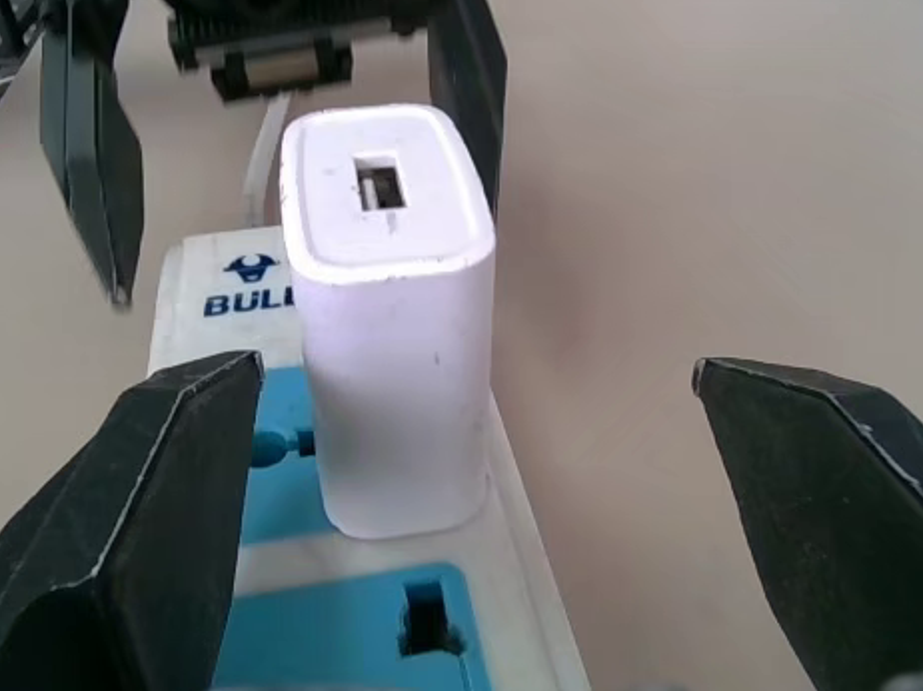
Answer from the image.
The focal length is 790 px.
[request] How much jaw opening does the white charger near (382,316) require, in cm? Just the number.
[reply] 2.2
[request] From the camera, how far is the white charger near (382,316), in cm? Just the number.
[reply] 8.8
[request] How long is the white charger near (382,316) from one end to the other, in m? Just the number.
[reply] 0.059
